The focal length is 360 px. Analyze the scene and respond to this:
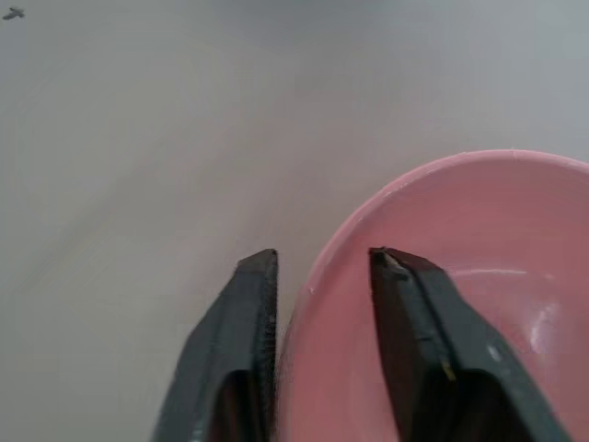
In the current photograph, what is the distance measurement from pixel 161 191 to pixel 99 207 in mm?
25

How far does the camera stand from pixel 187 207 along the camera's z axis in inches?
5.90

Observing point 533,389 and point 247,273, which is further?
point 247,273

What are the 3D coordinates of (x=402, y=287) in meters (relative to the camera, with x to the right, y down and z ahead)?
(0.023, 0.013, 0.072)

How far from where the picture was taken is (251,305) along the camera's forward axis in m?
0.069

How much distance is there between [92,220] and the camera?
14.6 cm

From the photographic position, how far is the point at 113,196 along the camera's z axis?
5.88 inches

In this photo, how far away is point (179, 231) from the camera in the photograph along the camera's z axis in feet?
0.480

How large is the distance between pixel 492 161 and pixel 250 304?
0.267 ft

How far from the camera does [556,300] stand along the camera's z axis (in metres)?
0.122

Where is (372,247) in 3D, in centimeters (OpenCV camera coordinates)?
(2.3, 0.7, 10.1)

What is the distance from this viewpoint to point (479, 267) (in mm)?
122

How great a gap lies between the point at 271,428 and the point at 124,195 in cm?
11.6

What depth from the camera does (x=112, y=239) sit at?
14.4cm

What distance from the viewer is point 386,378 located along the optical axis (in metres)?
0.082

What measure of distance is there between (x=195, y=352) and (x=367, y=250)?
0.056 metres

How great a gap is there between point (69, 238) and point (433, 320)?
0.138 meters

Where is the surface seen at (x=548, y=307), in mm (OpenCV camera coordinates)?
(88, 29, 122)

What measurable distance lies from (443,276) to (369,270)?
2.6 centimetres
